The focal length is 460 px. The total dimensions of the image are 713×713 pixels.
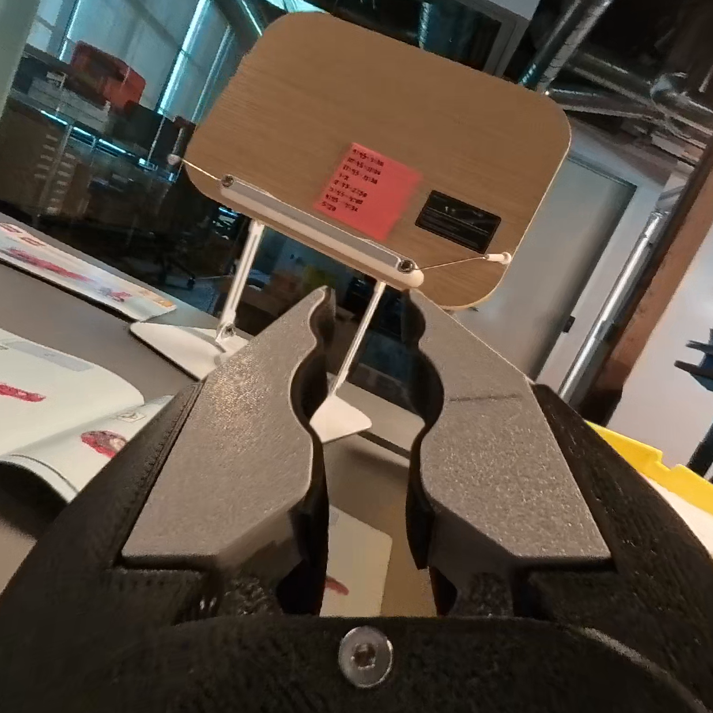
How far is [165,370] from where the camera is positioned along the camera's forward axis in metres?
0.395

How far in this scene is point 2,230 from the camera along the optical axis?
54.1cm

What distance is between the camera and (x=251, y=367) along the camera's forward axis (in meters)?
0.101

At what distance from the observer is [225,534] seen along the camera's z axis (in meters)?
0.069

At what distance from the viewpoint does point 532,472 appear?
7.6 cm

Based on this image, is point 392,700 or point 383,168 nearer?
point 392,700

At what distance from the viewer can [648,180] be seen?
366.8cm

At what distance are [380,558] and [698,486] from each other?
275 mm

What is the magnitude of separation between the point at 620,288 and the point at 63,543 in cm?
480.3

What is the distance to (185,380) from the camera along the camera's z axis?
0.394 m

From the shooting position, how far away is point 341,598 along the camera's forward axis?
235 millimetres

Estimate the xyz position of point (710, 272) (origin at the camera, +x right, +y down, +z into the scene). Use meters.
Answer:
(3.408, -0.813, 4.310)

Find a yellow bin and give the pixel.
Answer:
(655,476)

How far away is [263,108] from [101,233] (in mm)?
4117

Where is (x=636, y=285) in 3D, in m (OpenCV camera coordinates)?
(1.672, -0.430, 2.697)

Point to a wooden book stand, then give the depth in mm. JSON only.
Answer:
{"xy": [380, 165], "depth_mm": 439}

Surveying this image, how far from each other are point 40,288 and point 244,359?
1.449 feet
